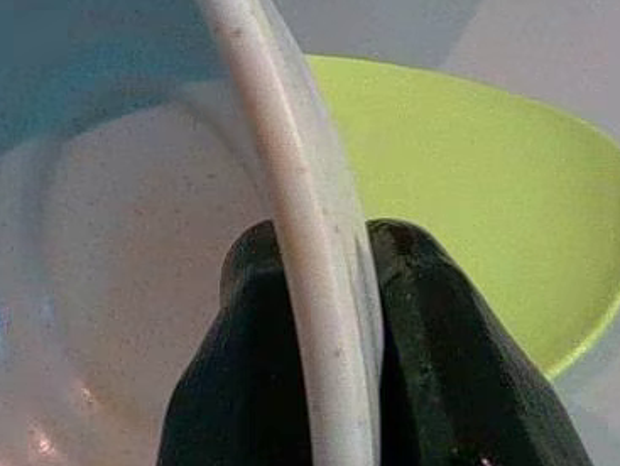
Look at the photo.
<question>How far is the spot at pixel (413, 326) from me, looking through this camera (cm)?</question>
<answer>~7.0 cm.</answer>
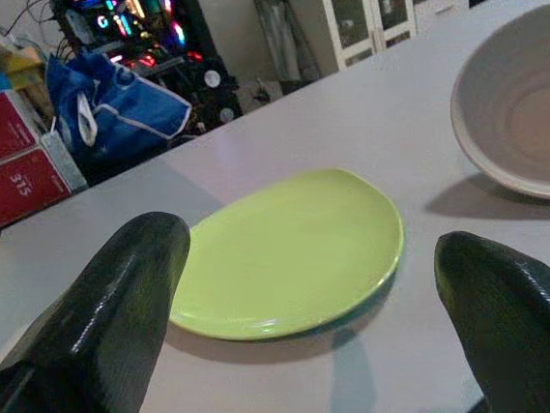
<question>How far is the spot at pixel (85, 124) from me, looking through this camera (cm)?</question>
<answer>~77.8 cm.</answer>
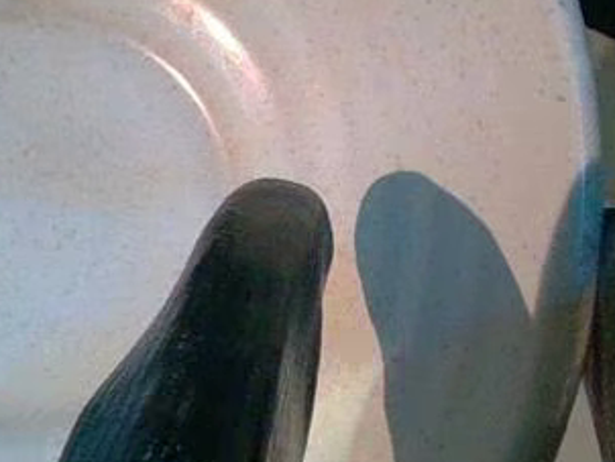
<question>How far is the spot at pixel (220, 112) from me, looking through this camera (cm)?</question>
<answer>~14.1 cm.</answer>
